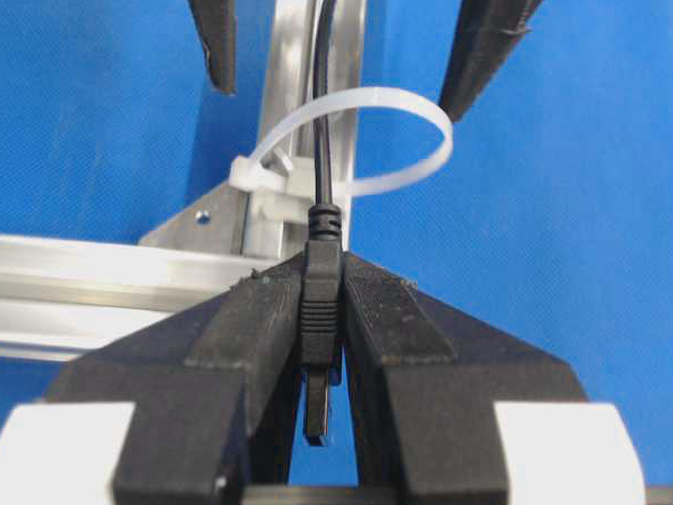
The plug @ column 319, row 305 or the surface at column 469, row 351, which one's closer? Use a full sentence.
Between the surface at column 469, row 351 and the plug @ column 319, row 305, the one that comes first in depth is the surface at column 469, row 351.
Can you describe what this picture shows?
A black gripper holds the connector end of a black cable near a white loop and silver metal rails, above a blue surface.
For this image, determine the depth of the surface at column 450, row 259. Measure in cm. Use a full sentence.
The distance from the camera to the surface at column 450, row 259 is 23.3 cm.
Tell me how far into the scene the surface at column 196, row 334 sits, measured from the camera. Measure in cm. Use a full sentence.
The distance from the camera to the surface at column 196, row 334 is 8.9 cm.
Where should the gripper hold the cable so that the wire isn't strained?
By its stiff connector body
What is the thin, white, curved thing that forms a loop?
It is a plastic zip tie.
